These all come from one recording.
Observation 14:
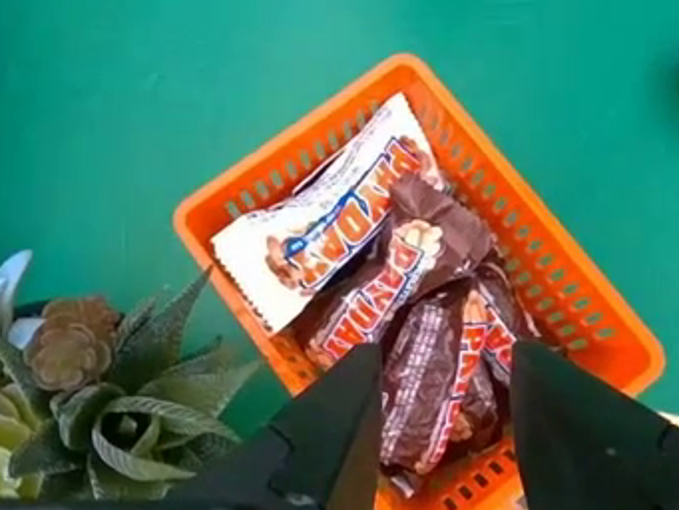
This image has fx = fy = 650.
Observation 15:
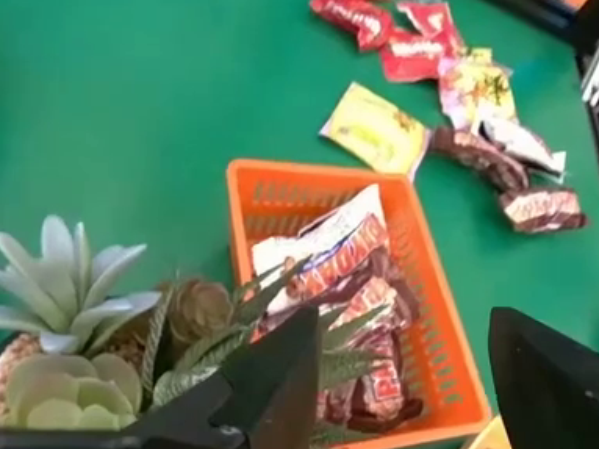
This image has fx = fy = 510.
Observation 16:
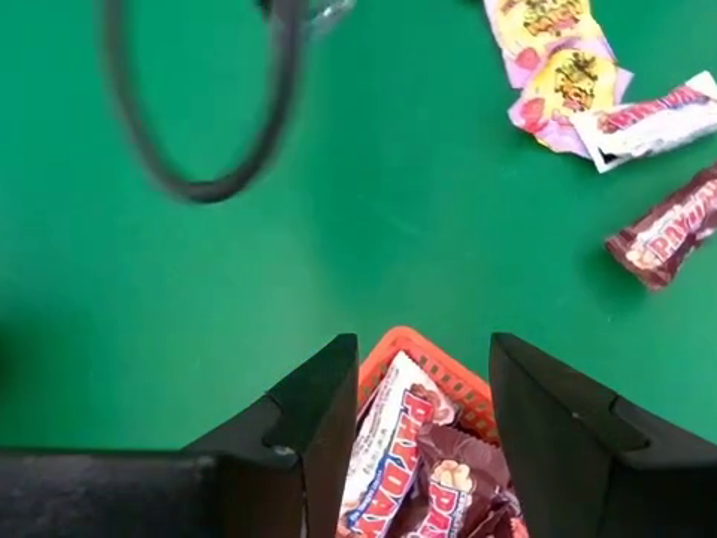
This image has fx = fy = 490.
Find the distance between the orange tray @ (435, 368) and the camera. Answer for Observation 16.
9.1 inches

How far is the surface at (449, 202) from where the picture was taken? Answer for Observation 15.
15.6 inches

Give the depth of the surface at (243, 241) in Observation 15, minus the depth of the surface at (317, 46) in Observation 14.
-2.8 inches

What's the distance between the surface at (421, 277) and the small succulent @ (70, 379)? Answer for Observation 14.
4.8 inches

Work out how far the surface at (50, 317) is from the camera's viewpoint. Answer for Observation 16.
12.4 inches

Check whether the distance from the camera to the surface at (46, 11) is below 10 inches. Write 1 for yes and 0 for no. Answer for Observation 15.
0

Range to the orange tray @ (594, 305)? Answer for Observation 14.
9.1 inches

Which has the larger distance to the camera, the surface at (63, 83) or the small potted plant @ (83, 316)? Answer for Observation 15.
The surface at (63, 83)

